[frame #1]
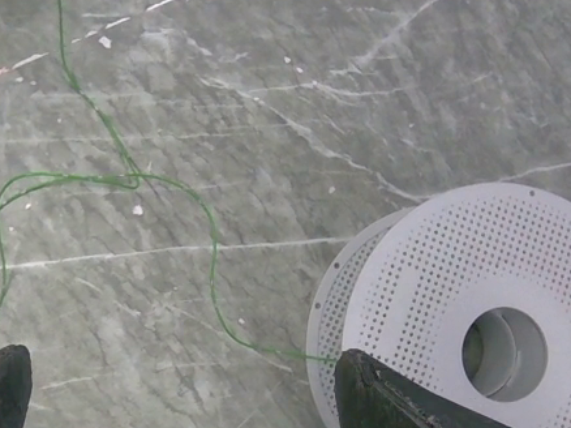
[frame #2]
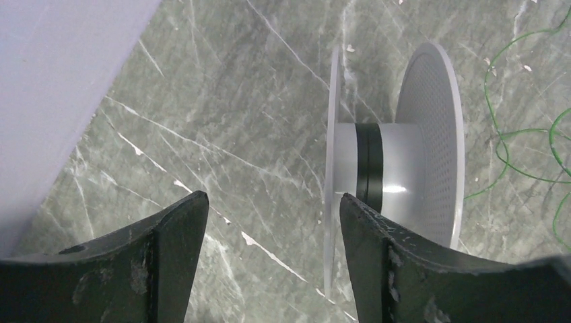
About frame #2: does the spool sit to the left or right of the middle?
Right.
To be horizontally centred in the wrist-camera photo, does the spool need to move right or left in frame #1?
Left.
